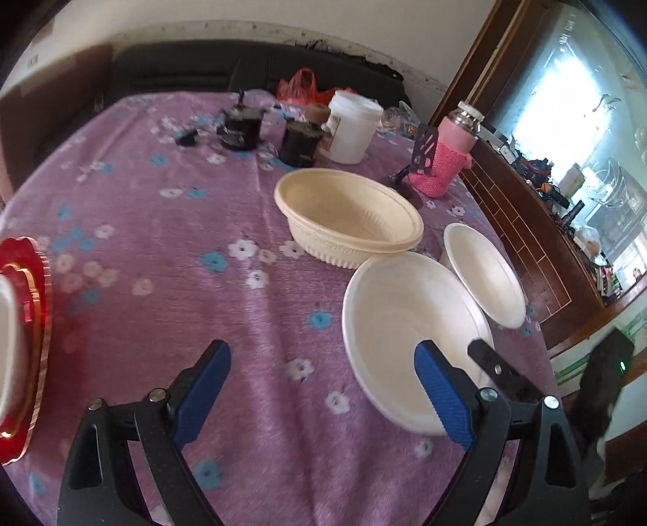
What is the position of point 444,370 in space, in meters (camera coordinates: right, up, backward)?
(0.047, -0.038, -0.084)

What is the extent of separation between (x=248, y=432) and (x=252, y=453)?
16 millimetres

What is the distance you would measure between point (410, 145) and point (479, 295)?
446 millimetres

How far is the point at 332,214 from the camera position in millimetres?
283

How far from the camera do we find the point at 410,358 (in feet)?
0.663

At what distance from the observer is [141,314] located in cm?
15.6

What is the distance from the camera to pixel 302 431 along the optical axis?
14.9cm

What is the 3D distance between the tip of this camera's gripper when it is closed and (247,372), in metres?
0.073

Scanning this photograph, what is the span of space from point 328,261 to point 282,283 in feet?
0.147

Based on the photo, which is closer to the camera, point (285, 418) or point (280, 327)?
point (285, 418)

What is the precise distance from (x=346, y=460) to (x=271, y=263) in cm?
17.8

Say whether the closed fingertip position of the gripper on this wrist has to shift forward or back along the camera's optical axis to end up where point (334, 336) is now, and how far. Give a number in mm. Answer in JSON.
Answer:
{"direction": "forward", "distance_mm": 72}

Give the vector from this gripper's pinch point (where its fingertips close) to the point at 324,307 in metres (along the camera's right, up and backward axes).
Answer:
(0.001, 0.005, -0.086)

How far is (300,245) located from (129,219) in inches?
7.36

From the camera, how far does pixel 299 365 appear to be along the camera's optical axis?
0.586 ft

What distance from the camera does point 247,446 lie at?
0.131 meters

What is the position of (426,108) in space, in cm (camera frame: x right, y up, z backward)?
(75.3, 119.3, -140.4)

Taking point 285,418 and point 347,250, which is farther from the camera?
point 347,250

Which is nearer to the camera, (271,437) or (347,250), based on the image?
(271,437)

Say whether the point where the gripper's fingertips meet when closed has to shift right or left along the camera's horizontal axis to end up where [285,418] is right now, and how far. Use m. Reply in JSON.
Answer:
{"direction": "left", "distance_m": 0.026}

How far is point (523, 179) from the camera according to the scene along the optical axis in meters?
0.734

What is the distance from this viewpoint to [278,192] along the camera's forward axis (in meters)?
0.207

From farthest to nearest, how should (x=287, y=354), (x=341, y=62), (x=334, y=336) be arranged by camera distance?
(x=341, y=62)
(x=334, y=336)
(x=287, y=354)

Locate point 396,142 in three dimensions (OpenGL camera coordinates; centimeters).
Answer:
(18.0, 32.0, -53.1)

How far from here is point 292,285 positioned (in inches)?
8.61

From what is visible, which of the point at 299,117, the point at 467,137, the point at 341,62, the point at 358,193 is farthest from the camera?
the point at 341,62

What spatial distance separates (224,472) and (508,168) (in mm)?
1237
